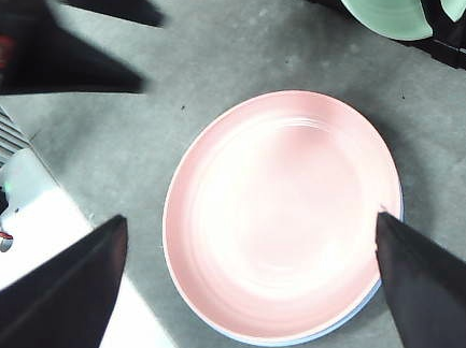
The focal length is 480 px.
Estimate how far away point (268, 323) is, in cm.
35.4
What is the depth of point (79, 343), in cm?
9.5
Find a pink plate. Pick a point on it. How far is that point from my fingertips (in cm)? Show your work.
Where the fingertips would meet: pixel (253, 229), depth ~ 12.3 cm
Pink plate: pixel (280, 189), depth ~ 41.0 cm
Ahead = object depth - fingertip depth = 41.0 - 12.3 = 28.7 cm
Right of the fingertips ~ 2.5 cm
Down from the fingertips ~ 3.5 cm
Distance = sqrt(ahead**2 + right**2 + down**2) = sqrt(28.7**2 + 2.5**2 + 3.5**2) = 29.0 cm
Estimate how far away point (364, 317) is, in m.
0.347
